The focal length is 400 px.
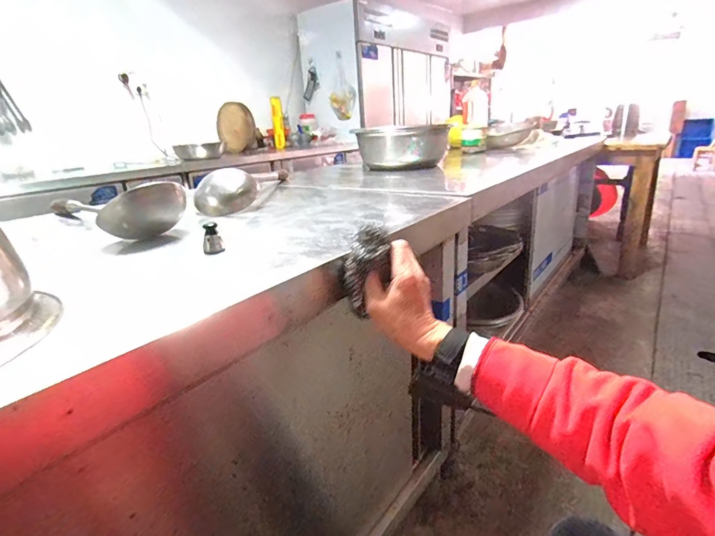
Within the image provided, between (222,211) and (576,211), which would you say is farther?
(576,211)

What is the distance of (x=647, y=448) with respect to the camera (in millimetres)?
304

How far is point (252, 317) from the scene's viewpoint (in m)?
1.012

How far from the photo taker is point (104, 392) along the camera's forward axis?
0.811 meters

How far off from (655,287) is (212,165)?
2.593 m

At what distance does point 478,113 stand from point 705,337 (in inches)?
52.75

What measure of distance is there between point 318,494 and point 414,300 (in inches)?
27.75

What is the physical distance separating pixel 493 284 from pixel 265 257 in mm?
1137

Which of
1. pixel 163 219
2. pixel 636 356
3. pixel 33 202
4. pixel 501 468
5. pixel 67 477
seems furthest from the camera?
pixel 33 202

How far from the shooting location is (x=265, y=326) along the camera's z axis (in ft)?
3.358

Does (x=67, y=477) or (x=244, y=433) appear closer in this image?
(x=67, y=477)

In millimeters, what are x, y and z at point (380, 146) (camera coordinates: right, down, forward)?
(72, -381, 1250)

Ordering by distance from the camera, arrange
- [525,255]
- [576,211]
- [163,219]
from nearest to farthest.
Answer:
[163,219]
[525,255]
[576,211]

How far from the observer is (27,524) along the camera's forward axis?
641mm

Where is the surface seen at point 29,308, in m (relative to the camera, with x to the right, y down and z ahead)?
(-0.306, 0.038, 0.372)

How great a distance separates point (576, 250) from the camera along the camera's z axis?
2.159 m

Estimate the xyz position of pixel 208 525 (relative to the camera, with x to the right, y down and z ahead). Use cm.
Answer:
(-30.7, 53.3, 82.4)

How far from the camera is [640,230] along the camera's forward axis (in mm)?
2373

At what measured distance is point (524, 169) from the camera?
1796 millimetres

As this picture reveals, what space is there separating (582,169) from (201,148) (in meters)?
2.146

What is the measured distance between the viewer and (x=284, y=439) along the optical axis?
0.977 meters

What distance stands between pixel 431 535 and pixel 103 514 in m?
0.693

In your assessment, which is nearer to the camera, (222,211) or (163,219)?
(163,219)
